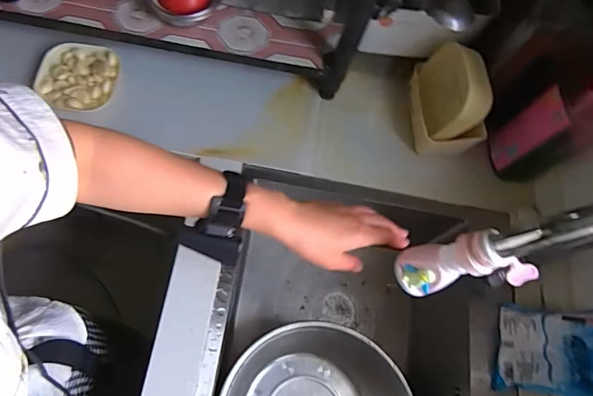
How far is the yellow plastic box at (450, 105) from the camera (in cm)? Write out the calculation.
Opposite edges: (450, 41), (450, 154)
True span ≈ 18.3 cm
Apparent span = 154 - 41 = 113 px
Focal length ≈ 430 px
Depth = focal length * true span / apparent span = 430 * 18.3 / 113 = 69.6 cm
